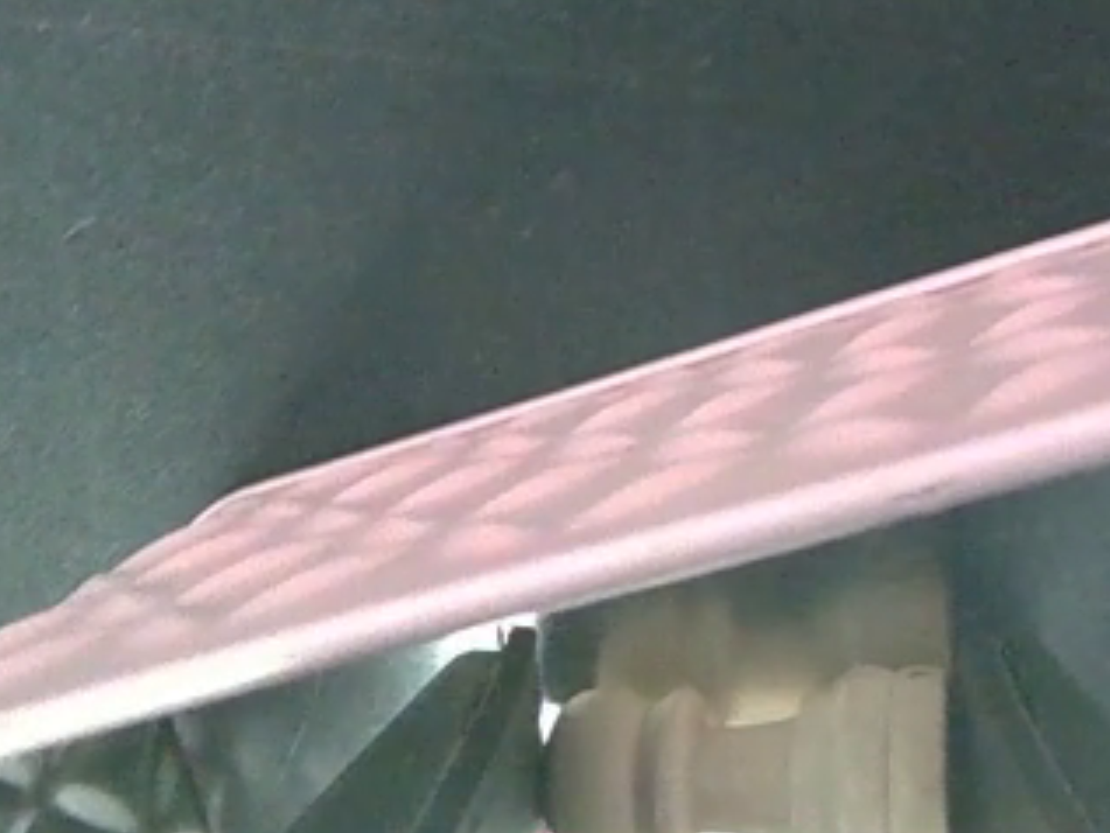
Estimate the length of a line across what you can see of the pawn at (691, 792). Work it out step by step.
True size ≈ 2.6 cm
Edges: (547, 792), (943, 792)
Size in the image = 943 - 547 = 396 px
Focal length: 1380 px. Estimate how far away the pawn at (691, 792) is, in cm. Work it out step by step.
Depth = focal length × true size / size in the image = 1380 × 2.6 / 396 = 9.1 cm
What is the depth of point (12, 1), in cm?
10.9
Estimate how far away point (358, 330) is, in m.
0.11
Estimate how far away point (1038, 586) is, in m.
0.10
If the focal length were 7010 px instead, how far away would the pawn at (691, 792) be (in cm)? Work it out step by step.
Depth = focal length × true size / size in the image = 7010 × 2.6 / 396 = 46.0 cm
